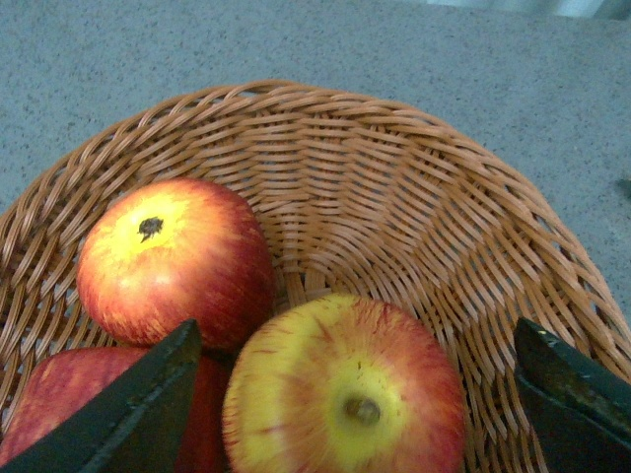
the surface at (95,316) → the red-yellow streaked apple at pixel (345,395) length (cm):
9
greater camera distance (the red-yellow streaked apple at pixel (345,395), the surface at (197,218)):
surface at (197,218)
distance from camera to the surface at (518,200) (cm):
17
